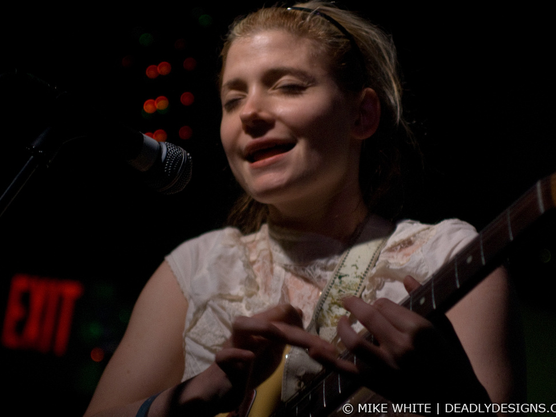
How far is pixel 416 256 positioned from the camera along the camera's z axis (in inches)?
44.3

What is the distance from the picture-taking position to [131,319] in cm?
136

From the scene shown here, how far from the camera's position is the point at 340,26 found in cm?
141

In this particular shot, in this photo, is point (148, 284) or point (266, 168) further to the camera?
point (148, 284)

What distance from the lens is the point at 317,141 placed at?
1173 mm

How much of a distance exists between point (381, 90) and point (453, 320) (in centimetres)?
86

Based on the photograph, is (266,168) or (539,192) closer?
(539,192)

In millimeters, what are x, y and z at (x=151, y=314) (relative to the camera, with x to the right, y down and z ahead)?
(-404, 339, 1321)

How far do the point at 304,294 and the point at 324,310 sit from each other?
0.36 feet

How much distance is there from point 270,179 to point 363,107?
0.44 m

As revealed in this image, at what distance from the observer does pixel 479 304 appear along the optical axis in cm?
96

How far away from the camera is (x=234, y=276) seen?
1.32 meters

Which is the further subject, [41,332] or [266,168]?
[41,332]

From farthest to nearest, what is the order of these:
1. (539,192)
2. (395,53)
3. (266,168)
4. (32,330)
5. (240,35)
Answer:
(32,330)
(395,53)
(240,35)
(266,168)
(539,192)

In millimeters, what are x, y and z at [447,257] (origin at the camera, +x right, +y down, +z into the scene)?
(428, 124, 1062)

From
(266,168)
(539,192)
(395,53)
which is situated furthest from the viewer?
(395,53)

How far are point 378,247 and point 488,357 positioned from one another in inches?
16.7

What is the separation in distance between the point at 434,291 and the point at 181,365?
843 millimetres

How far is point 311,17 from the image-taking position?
1.38m

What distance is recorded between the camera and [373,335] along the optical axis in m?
0.84

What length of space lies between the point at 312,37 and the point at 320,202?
1.69 ft

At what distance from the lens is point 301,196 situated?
1192 mm

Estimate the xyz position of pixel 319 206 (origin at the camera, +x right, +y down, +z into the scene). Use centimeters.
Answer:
(13, -1, 131)
